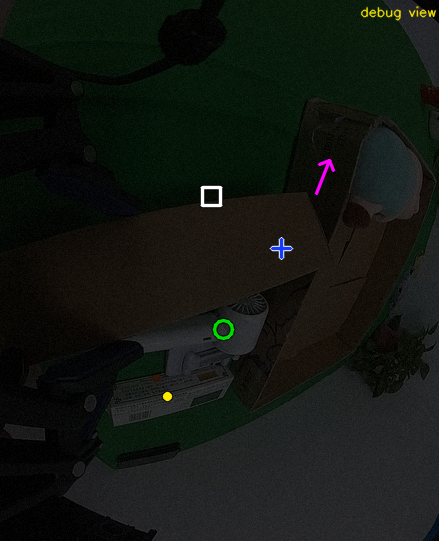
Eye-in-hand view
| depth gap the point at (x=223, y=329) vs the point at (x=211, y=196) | 4.1 cm |
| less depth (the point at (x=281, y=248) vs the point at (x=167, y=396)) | the point at (x=281, y=248) |
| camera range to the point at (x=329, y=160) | 18.2 cm |
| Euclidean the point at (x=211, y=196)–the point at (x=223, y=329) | 13.0 cm |
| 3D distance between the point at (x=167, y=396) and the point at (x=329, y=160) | 31.4 cm |
